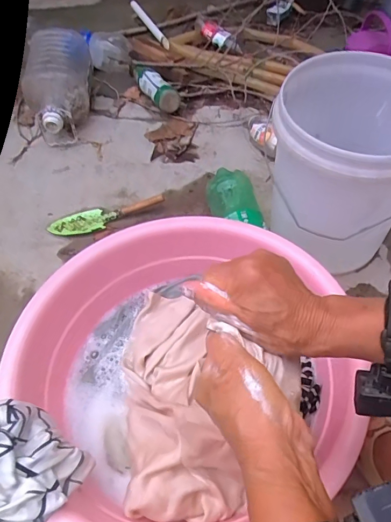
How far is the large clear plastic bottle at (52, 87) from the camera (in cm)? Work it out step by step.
Opposite edges: (61, 28), (53, 134)
Physical size ≈ 27.8 cm
Size in the image = √((61 - 53)² + (134 - 28)²) = 106 px
Focal length ≈ 400 px
Depth = focal length × physical size / size in the image = 400 × 27.8 / 106 = 104.9 cm
